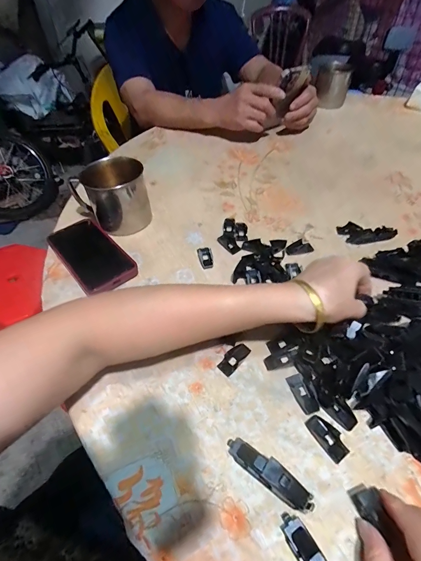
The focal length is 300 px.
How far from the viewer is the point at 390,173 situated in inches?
23.59

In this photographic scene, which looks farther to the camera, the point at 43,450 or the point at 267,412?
the point at 43,450

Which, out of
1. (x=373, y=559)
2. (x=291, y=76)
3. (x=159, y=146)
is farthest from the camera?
(x=159, y=146)

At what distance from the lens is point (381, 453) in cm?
28.1

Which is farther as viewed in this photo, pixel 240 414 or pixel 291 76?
pixel 291 76

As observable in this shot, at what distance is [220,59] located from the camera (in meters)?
1.13

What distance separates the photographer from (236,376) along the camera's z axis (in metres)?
0.33

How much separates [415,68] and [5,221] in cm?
264.9

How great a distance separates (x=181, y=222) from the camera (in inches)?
19.94

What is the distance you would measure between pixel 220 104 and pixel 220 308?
23.00 inches

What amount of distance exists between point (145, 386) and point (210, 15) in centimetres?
113.6

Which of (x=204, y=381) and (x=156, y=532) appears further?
(x=204, y=381)

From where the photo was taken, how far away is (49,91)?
190.1 centimetres

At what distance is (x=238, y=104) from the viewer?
0.66 meters

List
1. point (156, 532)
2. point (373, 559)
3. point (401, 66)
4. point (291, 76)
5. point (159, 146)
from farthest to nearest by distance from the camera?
point (401, 66)
point (159, 146)
point (291, 76)
point (156, 532)
point (373, 559)

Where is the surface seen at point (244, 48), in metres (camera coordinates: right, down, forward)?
(0.133, -0.892, 1.139)

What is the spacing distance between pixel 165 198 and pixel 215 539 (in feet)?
1.61

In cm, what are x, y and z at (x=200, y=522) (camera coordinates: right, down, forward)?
(-0.9, 20.3, 24.9)

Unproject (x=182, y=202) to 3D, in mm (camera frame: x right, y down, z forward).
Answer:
(-51, -143, 544)

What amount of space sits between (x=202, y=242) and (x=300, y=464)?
31.6cm

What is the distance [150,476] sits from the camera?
270 mm

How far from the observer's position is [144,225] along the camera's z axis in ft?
1.63

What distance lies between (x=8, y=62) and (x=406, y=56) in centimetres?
253.8
